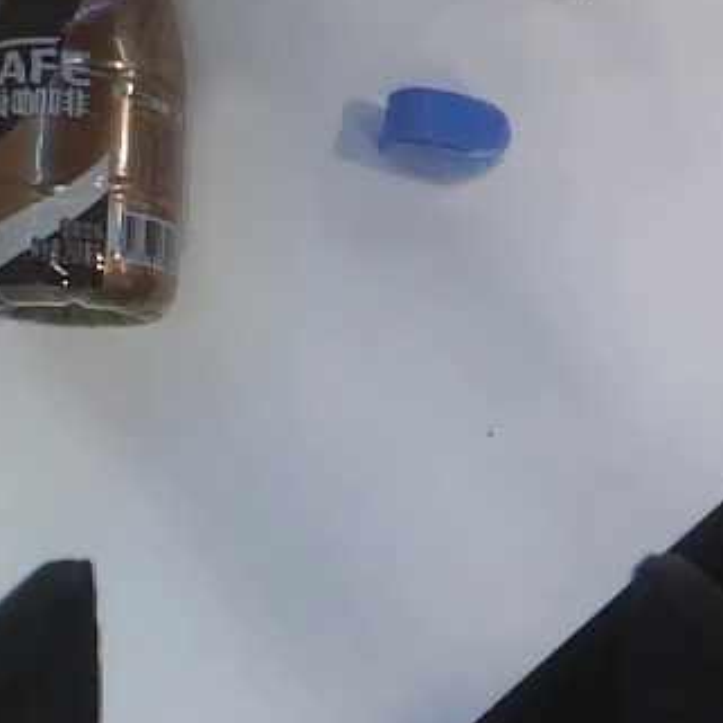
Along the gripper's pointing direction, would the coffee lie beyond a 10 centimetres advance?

yes

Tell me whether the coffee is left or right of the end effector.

left

